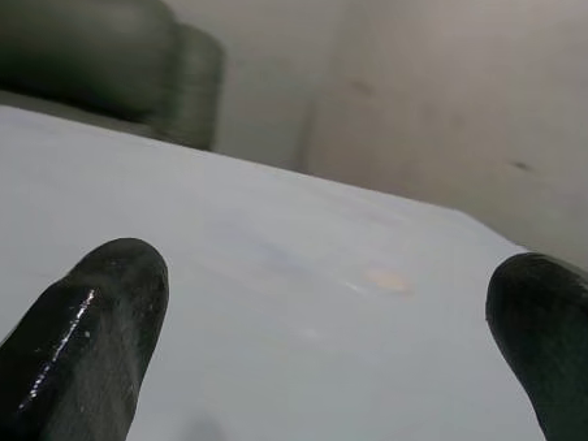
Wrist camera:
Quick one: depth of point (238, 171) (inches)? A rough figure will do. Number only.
28
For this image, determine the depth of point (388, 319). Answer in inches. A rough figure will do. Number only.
15
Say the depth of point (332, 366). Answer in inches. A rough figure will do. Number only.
12
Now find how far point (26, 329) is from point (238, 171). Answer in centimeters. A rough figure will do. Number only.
65
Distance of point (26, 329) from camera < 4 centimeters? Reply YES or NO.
NO.
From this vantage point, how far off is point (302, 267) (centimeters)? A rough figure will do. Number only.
44
